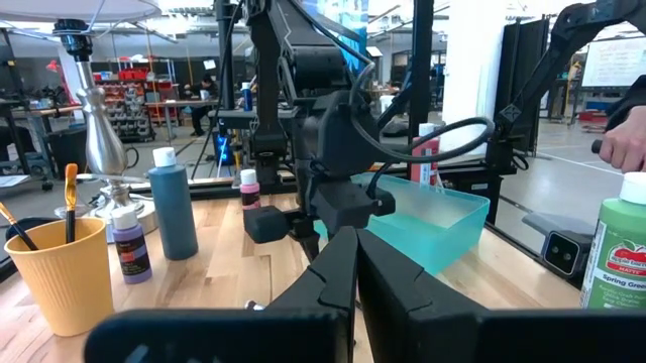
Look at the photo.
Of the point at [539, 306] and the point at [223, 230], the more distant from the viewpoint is the point at [223, 230].
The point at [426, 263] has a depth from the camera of 0.406 metres.
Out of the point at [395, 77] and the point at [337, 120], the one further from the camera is the point at [395, 77].
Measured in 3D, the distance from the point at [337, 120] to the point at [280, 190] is 0.516 metres.
